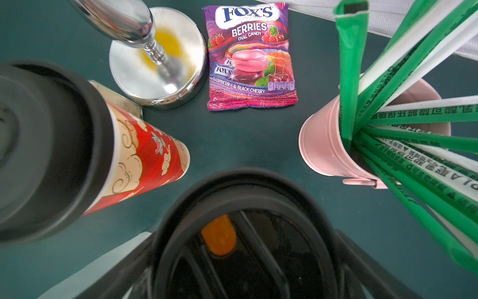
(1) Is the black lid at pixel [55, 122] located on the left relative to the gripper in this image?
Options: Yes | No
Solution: Yes
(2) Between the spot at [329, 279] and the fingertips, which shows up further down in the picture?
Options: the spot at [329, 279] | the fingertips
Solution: the spot at [329, 279]
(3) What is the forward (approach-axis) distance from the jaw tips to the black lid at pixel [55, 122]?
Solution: 0.9 cm
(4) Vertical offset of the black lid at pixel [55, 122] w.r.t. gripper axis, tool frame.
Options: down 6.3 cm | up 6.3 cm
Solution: up 6.3 cm
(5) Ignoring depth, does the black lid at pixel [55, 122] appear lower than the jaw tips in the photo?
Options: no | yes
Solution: no
